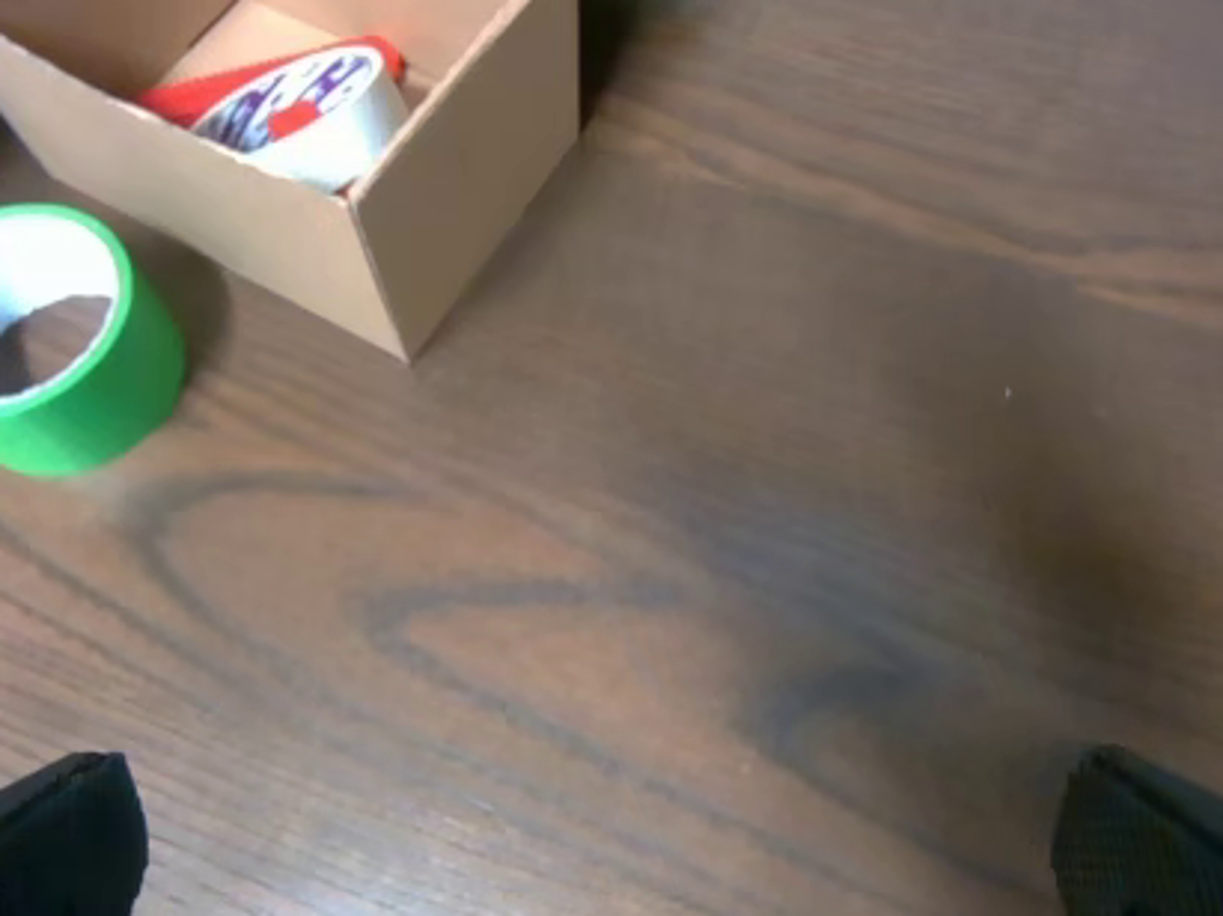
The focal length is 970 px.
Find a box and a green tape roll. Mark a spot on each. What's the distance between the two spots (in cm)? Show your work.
Box: pixel (81, 19), depth ≈ 38.5 cm
Green tape roll: pixel (22, 257), depth ≈ 36.5 cm
Difference across the image ≈ 10.1 cm
Depth difference = 38.5 - 36.5 = 2.0 cm
Distance = √(difference across the image² + depth difference²) = √(10.1² + 2.0²) = 10.3 cm
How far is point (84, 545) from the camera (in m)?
0.351
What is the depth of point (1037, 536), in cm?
35.0
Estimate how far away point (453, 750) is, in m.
0.321
